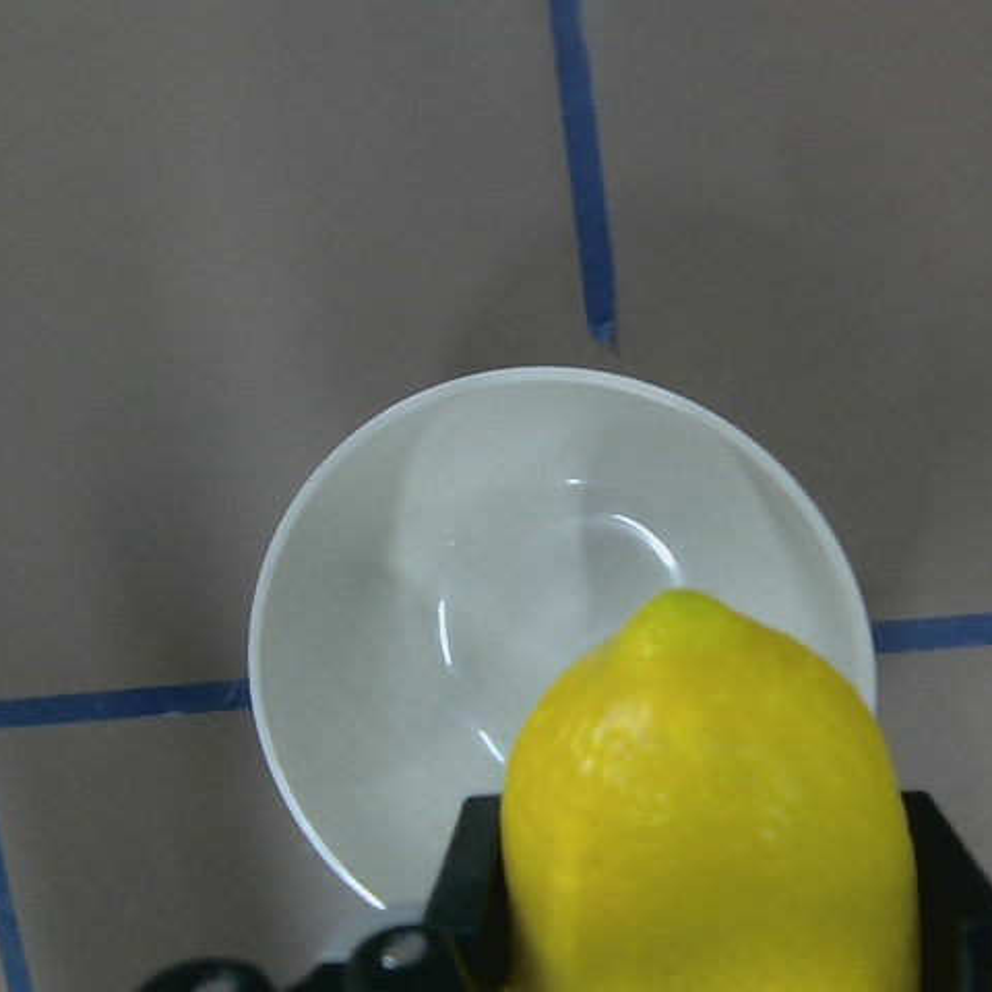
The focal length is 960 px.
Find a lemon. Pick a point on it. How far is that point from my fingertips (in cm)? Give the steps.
Where the fingertips would meet: at (694, 842), depth ≈ 16.0 cm
Lemon: at (705, 831), depth ≈ 12.7 cm
Ahead = object depth - fingertip depth = 12.7 - 16.0 = -3.3 cm
Right of the fingertips ≈ -0.1 cm
Down from the fingertips ≈ -1.3 cm
Straight-line distance = √(ahead² + right² + down²) = √((-3.3)² + (-0.1)² + (-1.3)²) = 3.5 cm
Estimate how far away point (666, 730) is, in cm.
13.3
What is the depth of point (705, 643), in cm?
14.5
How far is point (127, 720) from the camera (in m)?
0.328
